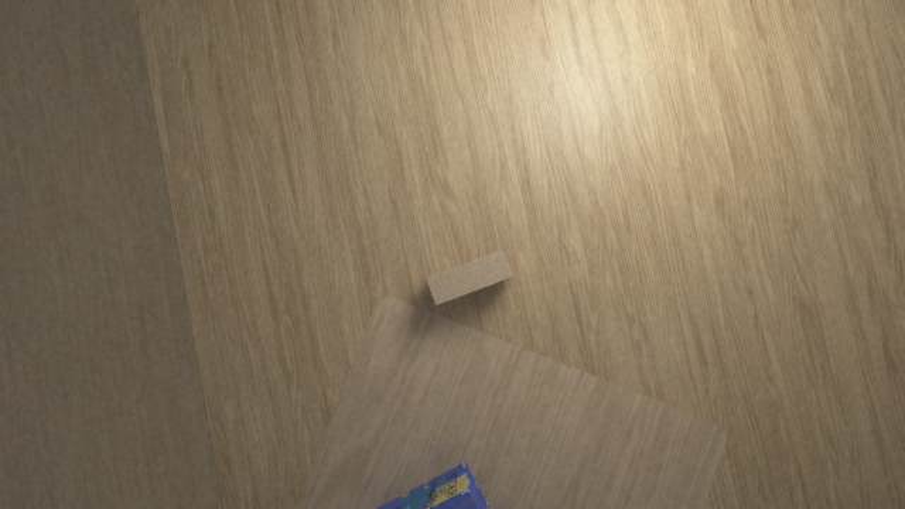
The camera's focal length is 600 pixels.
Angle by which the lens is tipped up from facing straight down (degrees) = 4
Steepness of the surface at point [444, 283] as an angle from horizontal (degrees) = 0
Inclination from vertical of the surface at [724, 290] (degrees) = 90
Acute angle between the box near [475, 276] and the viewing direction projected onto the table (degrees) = 69
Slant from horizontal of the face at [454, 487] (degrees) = 89
